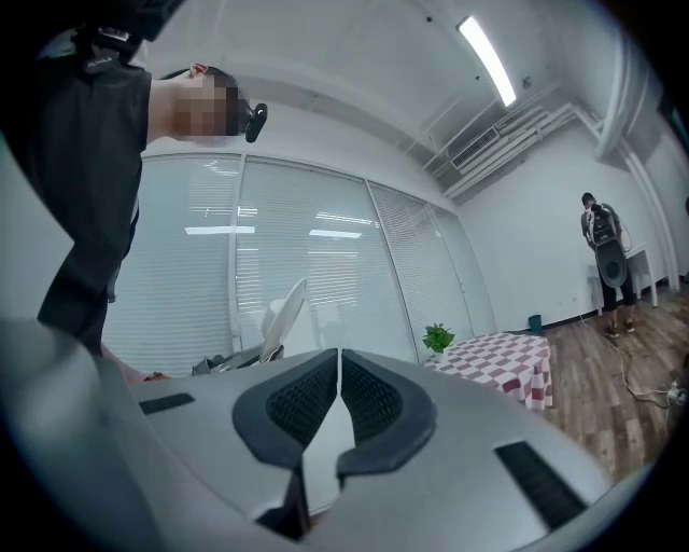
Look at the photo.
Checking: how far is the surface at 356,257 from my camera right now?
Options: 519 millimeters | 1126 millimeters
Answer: 1126 millimeters
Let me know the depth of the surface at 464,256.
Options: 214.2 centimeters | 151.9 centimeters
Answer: 214.2 centimeters
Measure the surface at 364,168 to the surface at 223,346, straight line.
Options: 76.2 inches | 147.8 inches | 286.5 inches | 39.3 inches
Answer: 76.2 inches
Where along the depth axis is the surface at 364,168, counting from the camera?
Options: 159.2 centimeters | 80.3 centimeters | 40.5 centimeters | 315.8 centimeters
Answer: 159.2 centimeters
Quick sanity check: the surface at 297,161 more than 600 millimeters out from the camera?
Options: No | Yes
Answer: Yes
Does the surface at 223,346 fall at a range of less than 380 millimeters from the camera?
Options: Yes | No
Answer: No
